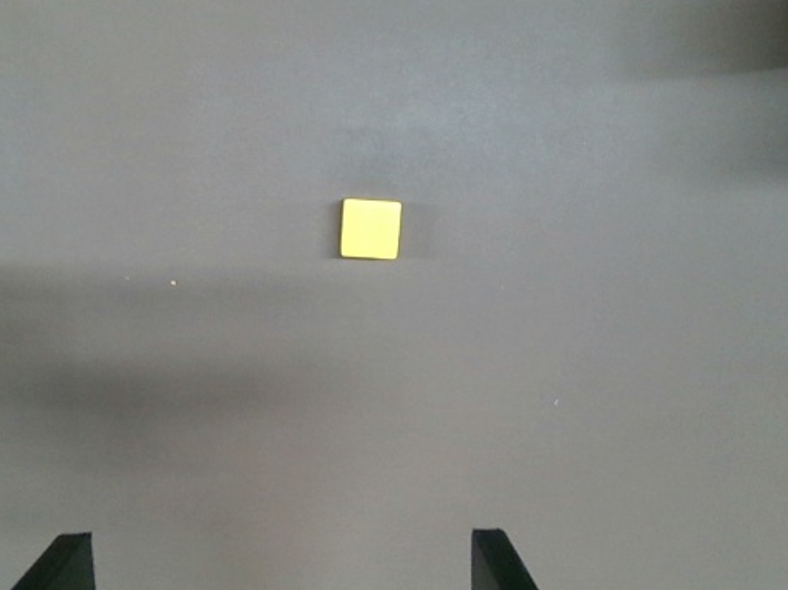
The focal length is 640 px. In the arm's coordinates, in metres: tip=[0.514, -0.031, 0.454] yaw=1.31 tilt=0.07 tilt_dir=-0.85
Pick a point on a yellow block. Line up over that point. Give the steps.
Yellow block: at (372, 219)
Going straight down, the gripper lands at: (328, 288)
Offset right in the picture ≈ 0.040 m
Offset up in the picture ≈ 0.068 m
Picture right, in the arm's axes = (cos(yaw), sin(yaw)) = (cos(1.31), sin(1.31)) = (0.258, 0.966)
Picture up, in the arm's axes = (-sin(yaw), cos(yaw)) = (-0.966, 0.258)
Move = offset right · picture right + offset up · picture up = 0.040 · (0.258, 0.966) + 0.068 · (-0.966, 0.258) = (-0.055, 0.056) m
Goal = tip + move = (0.514, -0.031) + (-0.055, 0.056) = (0.459, 0.025) m
Length of the move = √((-0.055)² + 0.056²) = 0.078 m
Already lined up (within 0.02 m)? 0.078 ≥ 0.02, so no
